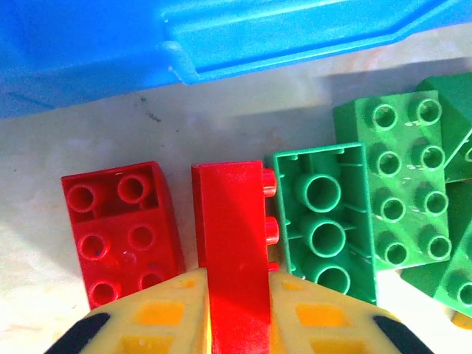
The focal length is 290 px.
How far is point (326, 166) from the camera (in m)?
0.105
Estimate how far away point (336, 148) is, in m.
0.097
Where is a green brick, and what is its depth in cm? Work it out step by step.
Pixel: (399, 125)
Opposite edges: (385, 95), (405, 267)
Size in the image = sqrt((405 - 385)^2 + (267 - 95)^2) = 173 px
Real size: about 6.2 cm
Distance from the camera = focal length * real size / size in the image = 290 * 6.2 / 173 = 10.4 cm
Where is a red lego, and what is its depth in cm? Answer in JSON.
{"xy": [120, 209], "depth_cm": 10.2}
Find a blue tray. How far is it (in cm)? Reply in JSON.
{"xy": [71, 51], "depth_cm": 5.7}
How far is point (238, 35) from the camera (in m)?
0.069
